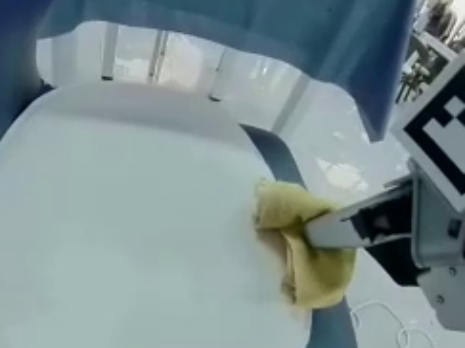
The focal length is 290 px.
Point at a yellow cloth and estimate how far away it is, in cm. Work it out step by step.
Location: (316, 274)
Edge pixels: (279, 182), (337, 302)
Apparent size = √((337 − 279)² + (302 − 182)²) = 133 px
Physical size ≈ 12.6 cm
Depth = focal length × physical size ÷ apparent size = 290 × 12.6 ÷ 133 = 27.5 cm
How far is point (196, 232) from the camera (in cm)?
26.0
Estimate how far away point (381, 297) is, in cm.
90.9
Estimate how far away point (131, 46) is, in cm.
123.8
